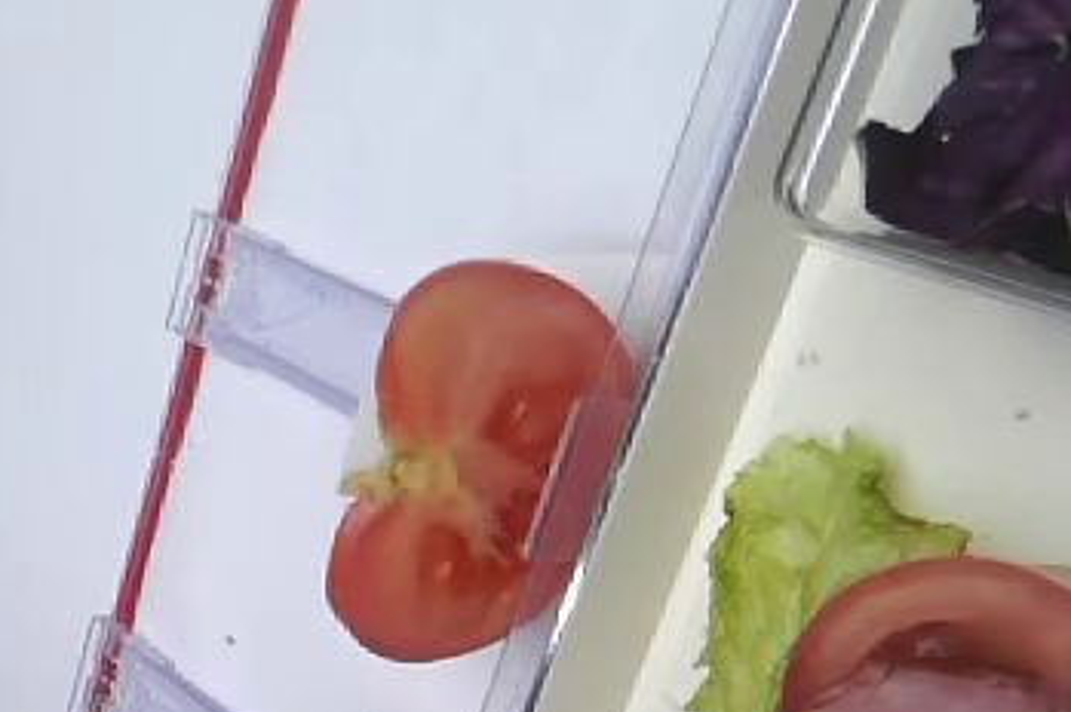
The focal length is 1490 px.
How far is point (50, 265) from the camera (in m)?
0.52
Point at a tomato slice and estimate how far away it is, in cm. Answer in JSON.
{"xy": [489, 357], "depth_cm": 32.6}
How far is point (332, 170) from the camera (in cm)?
42.4
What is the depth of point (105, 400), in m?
0.50
